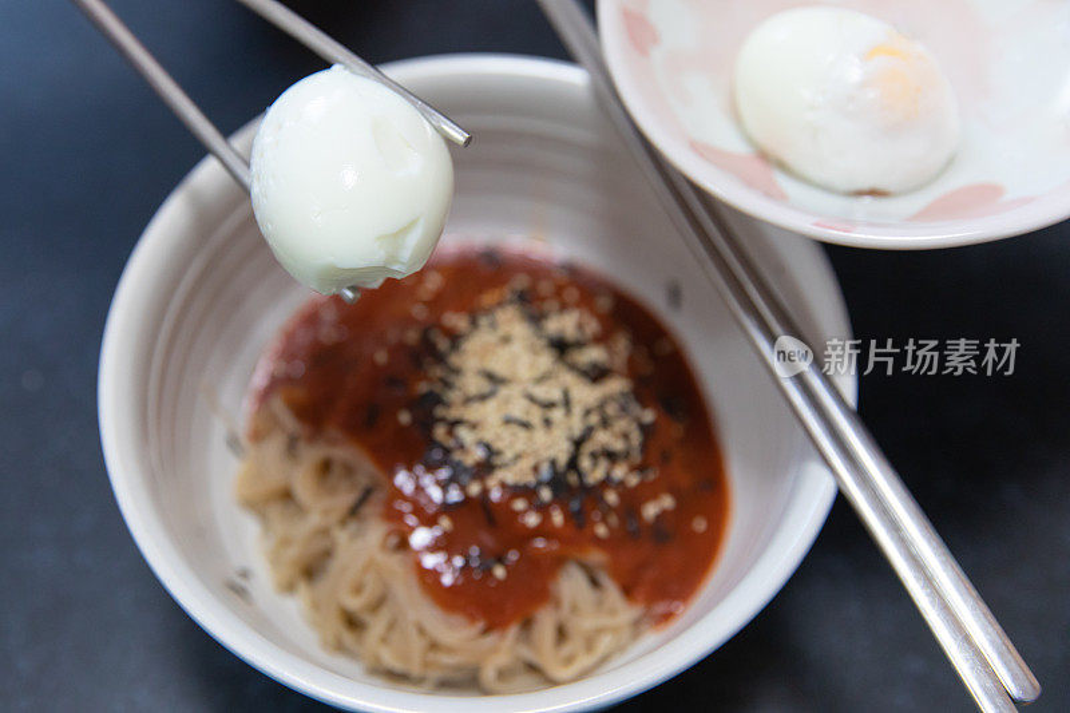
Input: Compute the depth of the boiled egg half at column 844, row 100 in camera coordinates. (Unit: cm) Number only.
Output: 36.7
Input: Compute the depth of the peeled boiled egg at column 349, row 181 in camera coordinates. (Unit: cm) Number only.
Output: 30.9
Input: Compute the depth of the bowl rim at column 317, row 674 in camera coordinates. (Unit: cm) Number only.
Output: 33.2
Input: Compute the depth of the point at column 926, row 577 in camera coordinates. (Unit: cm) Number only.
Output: 32.4
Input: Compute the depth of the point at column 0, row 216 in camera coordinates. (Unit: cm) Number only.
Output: 46.0
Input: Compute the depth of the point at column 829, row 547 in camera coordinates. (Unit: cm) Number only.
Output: 41.4
